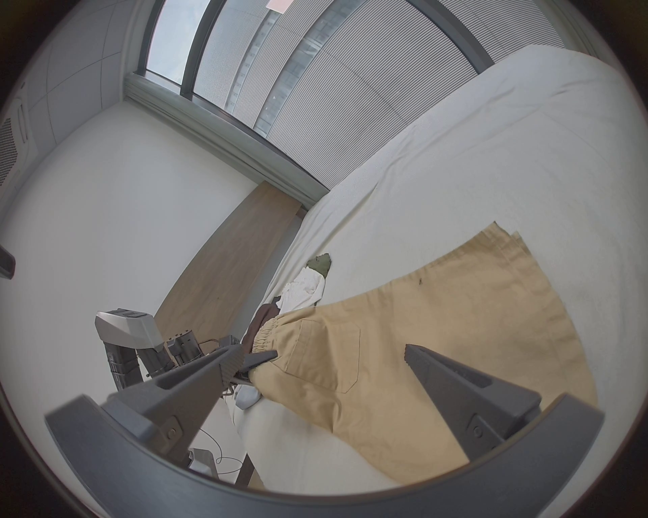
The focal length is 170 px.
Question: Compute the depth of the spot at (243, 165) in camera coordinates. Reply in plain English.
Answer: Around 123.7 centimetres.

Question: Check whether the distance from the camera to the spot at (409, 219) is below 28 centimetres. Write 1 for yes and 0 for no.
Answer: 0

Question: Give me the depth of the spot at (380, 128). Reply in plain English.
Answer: The depth is 91.6 centimetres.

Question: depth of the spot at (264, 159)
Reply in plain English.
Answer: Maybe 115.0 centimetres.

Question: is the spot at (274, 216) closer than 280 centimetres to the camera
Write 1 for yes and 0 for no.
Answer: 1

